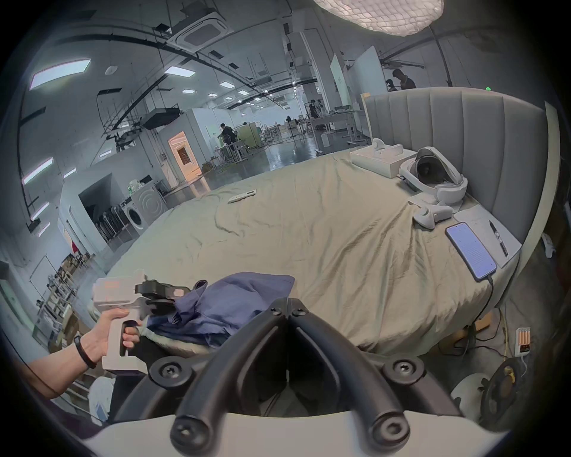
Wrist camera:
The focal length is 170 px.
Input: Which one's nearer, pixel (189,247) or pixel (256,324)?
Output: Pixel (256,324)
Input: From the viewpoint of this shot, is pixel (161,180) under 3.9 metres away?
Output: No
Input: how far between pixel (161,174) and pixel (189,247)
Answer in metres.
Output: 7.9 metres
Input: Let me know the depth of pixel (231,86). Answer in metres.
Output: 5.2 metres
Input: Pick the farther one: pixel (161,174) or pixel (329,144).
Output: Pixel (161,174)
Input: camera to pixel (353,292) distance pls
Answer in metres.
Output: 0.3 metres
